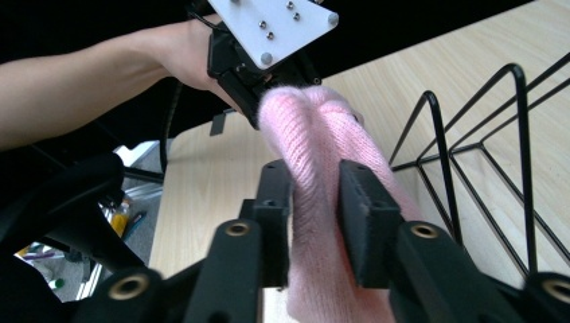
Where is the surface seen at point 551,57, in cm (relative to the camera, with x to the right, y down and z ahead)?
(30.1, -11.8, 32.6)

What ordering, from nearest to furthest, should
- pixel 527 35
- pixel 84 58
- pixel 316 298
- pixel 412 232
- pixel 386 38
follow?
1. pixel 412 232
2. pixel 316 298
3. pixel 84 58
4. pixel 527 35
5. pixel 386 38

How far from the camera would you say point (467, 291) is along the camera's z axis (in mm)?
52

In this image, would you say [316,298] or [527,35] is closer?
[316,298]

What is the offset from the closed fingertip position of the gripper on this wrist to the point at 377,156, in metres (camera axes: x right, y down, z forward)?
(0.033, -0.011, 0.018)

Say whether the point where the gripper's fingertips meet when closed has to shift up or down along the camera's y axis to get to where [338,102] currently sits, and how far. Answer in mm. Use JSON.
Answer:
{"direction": "up", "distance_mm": 40}

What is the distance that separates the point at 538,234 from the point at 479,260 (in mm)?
49

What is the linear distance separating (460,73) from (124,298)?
1.350ft

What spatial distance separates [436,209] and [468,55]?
8.96 inches

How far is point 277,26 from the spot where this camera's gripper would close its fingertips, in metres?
0.109

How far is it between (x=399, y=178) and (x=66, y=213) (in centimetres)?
43.6

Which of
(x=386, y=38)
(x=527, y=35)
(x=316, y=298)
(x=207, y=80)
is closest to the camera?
(x=316, y=298)

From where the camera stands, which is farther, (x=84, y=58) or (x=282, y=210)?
(x=84, y=58)

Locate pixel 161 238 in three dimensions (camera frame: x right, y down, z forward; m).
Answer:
(-0.150, 0.094, 0.359)

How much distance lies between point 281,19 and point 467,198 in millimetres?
222

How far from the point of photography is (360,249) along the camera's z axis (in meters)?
0.081

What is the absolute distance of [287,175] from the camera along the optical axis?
0.097m

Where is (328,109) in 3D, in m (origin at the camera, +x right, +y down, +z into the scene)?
(0.023, -0.027, 0.147)

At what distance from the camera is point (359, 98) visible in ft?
1.266

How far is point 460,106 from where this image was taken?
32.2cm

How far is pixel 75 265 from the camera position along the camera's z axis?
4.643 ft

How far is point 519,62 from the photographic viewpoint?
0.336 meters

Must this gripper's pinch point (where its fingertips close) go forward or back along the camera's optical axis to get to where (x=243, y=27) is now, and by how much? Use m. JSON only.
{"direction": "forward", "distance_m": 0.057}

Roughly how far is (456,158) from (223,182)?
0.268 meters

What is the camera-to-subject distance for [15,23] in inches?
33.81

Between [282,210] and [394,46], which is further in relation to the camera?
[394,46]

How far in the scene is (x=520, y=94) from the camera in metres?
0.114
